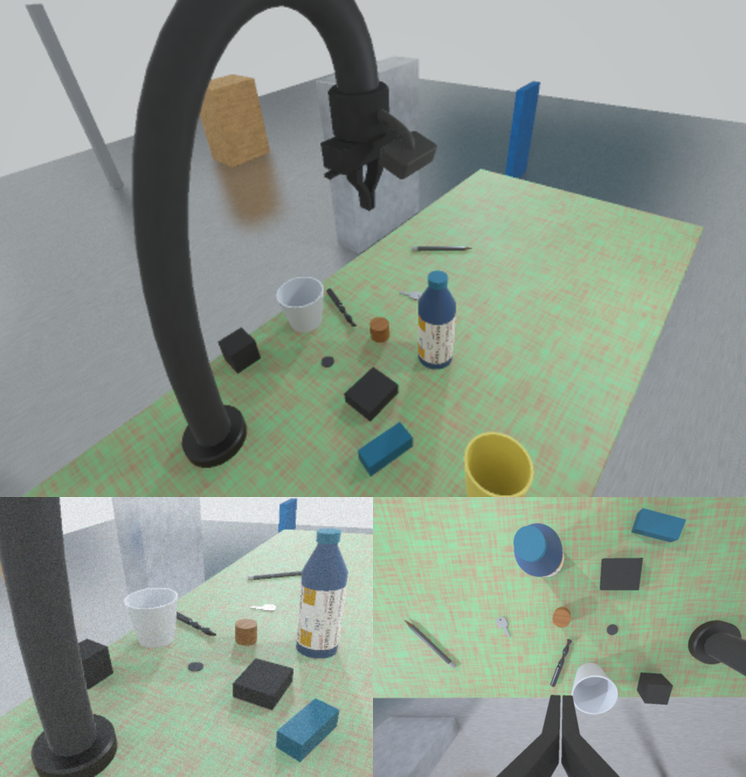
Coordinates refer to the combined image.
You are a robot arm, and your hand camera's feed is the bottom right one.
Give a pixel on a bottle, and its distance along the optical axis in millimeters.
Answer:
(535,549), 171 millimeters

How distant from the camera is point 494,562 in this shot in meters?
0.344

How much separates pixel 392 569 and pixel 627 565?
45.0 cm

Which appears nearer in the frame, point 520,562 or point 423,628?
point 520,562

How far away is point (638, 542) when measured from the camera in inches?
12.70

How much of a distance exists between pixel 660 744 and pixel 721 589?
170.5 centimetres

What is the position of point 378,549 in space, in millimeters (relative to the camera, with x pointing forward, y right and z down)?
(345, -347, -167)

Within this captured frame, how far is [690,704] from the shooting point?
1.432 meters

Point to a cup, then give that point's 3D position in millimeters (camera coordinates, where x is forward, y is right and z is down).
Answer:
(593, 690), at (404, 76, 120)

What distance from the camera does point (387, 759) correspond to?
1.220m

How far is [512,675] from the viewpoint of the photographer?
42.2 centimetres

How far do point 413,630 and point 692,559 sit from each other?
0.570 metres

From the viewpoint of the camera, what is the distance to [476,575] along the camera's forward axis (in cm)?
35.3

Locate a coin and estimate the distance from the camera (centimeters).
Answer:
[612,629], 37.4 centimeters

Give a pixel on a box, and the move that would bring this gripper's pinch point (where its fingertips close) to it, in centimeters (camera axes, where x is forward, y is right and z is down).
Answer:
[621,574], offset (21.2, 10.8, -15.4)

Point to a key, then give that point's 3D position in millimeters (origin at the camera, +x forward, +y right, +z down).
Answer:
[503, 624], at (379, -118, -25)

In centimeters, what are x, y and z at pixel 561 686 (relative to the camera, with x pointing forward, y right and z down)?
(42.6, 0.5, 11.8)

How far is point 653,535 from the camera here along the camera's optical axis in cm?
30.4

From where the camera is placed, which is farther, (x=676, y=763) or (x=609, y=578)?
(x=676, y=763)

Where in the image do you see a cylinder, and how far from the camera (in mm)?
(561, 617), 341 mm

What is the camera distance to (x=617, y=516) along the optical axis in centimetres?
31.1

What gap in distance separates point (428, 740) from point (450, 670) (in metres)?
1.376

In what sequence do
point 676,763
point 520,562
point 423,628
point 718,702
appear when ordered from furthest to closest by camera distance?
1. point 676,763
2. point 718,702
3. point 423,628
4. point 520,562
